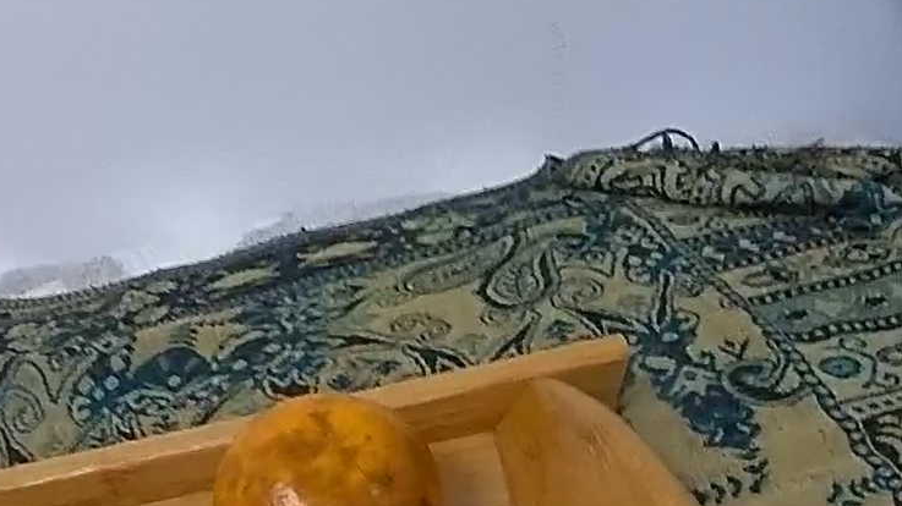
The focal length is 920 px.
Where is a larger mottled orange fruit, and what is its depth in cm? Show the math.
Location: (326, 485)
Opposite edges: (213, 498), (439, 491)
Size in pixels = √((439 - 213)² + (498 - 491)²) = 226 px
Physical size ≈ 5.1 cm
Depth = focal length · physical size / size in pixels = 920 · 5.1 / 226 = 20.8 cm
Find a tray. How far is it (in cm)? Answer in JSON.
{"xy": [556, 496], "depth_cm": 21.3}
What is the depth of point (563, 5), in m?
0.481
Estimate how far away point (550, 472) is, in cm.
22.0
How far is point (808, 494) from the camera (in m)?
0.216
